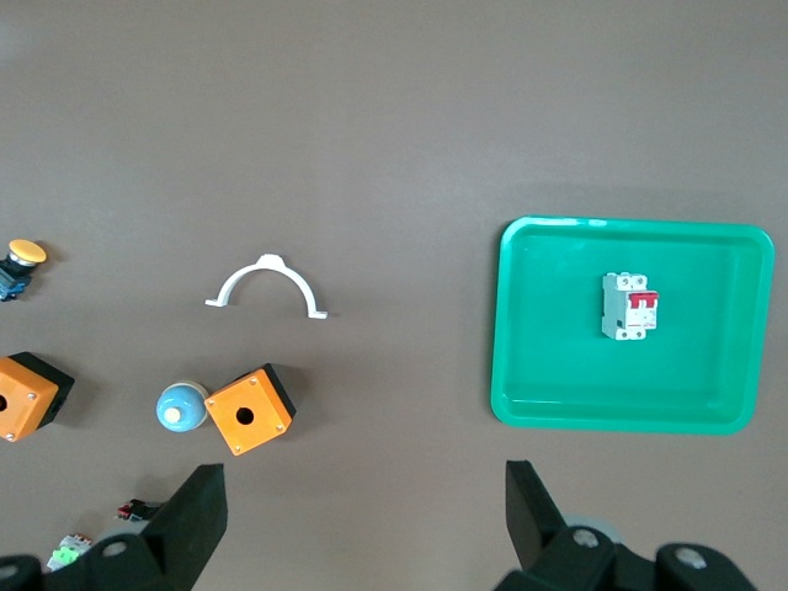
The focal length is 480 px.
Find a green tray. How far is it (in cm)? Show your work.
Pixel: (562, 376)
Edges: (497, 320), (763, 331)
Size in pixels = sqrt((763 - 497)^2 + (331 - 320)^2) = 266 px
True size: about 33.4 cm
Distance = focal length * true size / size in pixels = 480 * 33.4 / 266 = 60.3 cm
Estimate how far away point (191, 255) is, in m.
0.608
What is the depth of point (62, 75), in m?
0.582
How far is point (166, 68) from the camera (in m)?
0.580
